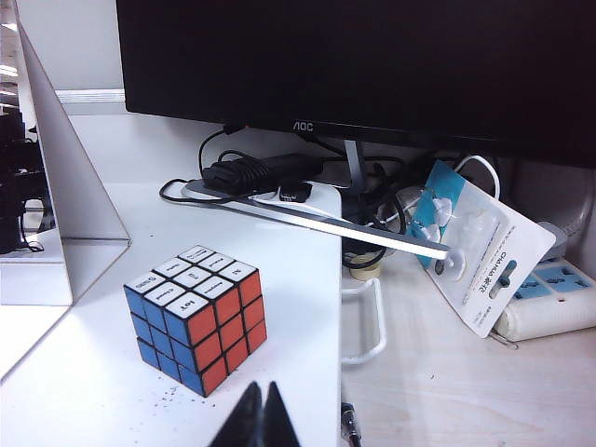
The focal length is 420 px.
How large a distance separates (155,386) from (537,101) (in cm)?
34.8

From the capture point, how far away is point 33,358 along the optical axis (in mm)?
275

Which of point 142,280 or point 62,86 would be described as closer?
point 142,280

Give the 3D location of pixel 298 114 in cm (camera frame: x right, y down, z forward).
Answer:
(-0.5, -11.5, 45.1)

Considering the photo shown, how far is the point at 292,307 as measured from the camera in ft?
1.03

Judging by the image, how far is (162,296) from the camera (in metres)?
0.23

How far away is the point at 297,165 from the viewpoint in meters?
0.55

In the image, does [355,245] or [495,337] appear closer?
[495,337]

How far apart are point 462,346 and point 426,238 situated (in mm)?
131

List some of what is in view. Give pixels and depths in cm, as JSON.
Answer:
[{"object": "packet", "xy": [475, 246], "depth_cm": 37.8}, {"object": "cube", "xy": [196, 318], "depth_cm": 22.0}]

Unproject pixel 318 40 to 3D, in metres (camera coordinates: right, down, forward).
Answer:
(0.014, -0.174, 0.408)

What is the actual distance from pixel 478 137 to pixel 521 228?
88mm

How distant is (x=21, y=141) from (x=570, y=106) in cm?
40.4

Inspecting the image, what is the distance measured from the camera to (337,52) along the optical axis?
403 mm

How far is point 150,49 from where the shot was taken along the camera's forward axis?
51.8 centimetres

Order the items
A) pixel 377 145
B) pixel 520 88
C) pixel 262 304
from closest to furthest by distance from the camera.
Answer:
pixel 262 304
pixel 520 88
pixel 377 145

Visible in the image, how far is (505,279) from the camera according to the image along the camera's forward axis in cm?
34.7

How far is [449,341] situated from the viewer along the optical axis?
0.36 metres
